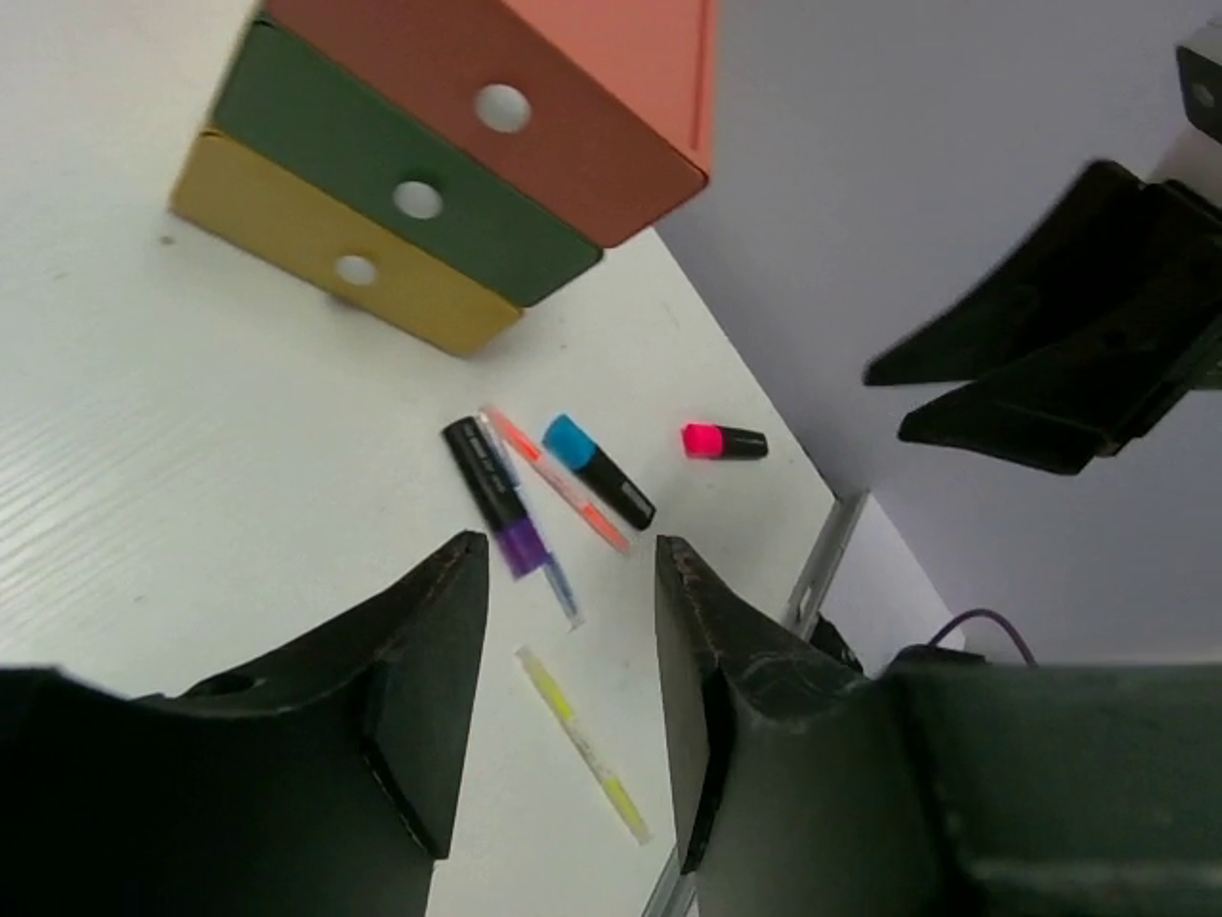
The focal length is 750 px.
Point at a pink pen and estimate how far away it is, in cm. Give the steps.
Position in the image: (510, 434)
Opposite edges: (485, 406), (628, 549)
Size in the image = sqrt((628 - 485)^2 + (549 - 406)^2) = 202 px
Physical size: about 14.7 cm
Distance from the camera = focal length * physical size / size in the image = 750 * 14.7 / 202 = 54.6 cm
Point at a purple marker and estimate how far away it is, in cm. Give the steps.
Position in the image: (489, 486)
Opposite edges: (458, 420), (533, 571)
Size in the image = sqrt((533 - 458)^2 + (571 - 420)^2) = 169 px
Physical size: about 10.5 cm
Distance from the camera = focal length * physical size / size in the image = 750 * 10.5 / 169 = 46.6 cm
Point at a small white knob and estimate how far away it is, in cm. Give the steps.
Position in the image: (503, 106)
Opposite edges: (476, 108), (529, 108)
Size in the image = 529 - 476 = 53 px
Physical size: about 2.3 cm
Distance from the camera = focal length * physical size / size in the image = 750 * 2.3 / 53 = 32.5 cm
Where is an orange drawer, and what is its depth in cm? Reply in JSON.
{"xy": [579, 100], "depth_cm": 31.3}
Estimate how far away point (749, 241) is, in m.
0.71
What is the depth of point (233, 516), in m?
0.38
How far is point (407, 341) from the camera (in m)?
0.48
